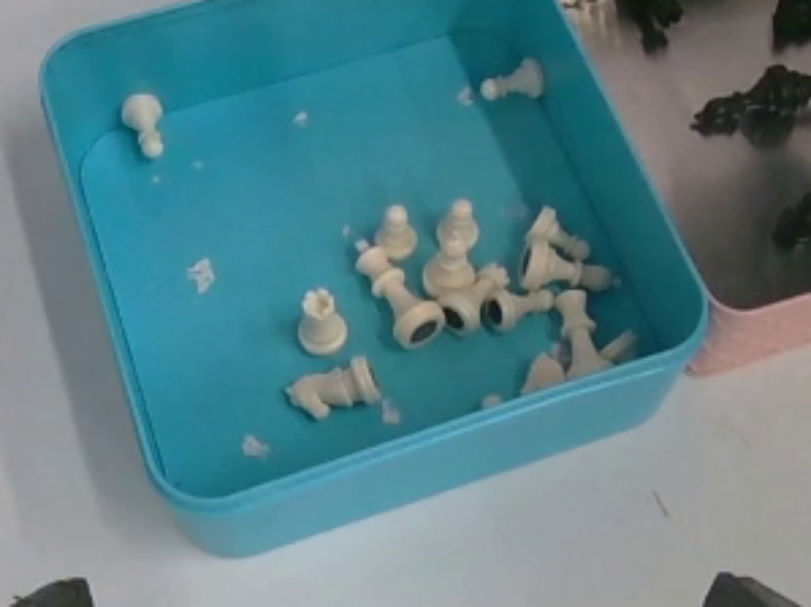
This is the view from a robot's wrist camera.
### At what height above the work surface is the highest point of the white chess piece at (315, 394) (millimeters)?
16 mm

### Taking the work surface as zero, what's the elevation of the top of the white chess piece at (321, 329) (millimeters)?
25 mm

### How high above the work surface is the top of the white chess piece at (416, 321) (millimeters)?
19 mm

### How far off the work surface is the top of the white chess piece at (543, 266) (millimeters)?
18 mm

